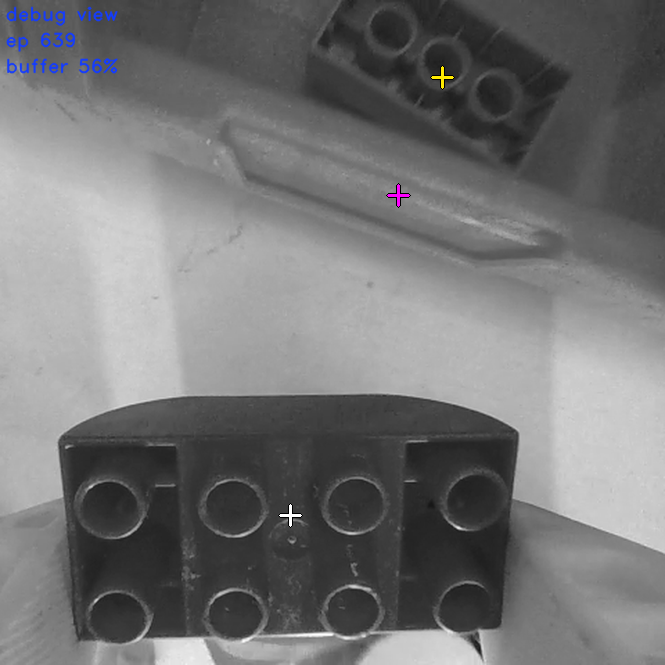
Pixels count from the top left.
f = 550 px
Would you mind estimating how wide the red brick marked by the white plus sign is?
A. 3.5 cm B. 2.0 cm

A

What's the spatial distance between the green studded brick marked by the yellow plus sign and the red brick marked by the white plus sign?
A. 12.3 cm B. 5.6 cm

A

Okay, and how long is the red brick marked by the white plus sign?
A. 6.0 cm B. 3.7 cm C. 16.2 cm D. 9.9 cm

A

